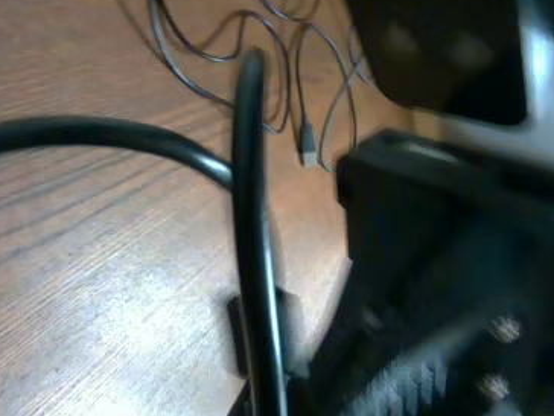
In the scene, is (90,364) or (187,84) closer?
(90,364)

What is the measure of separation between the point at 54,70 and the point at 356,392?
21.8cm

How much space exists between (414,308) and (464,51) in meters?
0.06

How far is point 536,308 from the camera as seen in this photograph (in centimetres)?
11.7

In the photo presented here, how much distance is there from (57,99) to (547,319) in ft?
0.75

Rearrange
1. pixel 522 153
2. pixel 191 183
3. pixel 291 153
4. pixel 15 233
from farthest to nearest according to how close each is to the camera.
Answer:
pixel 291 153, pixel 191 183, pixel 15 233, pixel 522 153

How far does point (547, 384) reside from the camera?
131mm

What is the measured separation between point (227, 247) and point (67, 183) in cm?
13.9

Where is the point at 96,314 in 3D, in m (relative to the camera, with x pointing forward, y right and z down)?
(0.254, -0.093, 0.055)

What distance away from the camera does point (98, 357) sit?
0.25m

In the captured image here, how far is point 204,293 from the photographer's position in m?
0.33

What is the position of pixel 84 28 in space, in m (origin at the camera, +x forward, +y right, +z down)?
(0.264, -0.101, -0.094)

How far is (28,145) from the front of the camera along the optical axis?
23.0 centimetres

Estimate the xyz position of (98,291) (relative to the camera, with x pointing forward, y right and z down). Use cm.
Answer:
(25.7, -9.3, 4.4)

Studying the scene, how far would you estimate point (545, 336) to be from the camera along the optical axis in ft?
0.41

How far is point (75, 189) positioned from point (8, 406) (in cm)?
10.3

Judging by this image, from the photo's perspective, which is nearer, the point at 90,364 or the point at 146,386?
the point at 90,364

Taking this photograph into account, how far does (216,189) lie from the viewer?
0.35 meters

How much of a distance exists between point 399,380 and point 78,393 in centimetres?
18.9

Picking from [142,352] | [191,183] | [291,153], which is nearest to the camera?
[142,352]

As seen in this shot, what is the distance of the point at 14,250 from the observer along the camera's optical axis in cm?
21.9

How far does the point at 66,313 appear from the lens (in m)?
0.24

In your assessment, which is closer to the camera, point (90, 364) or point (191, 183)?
point (90, 364)
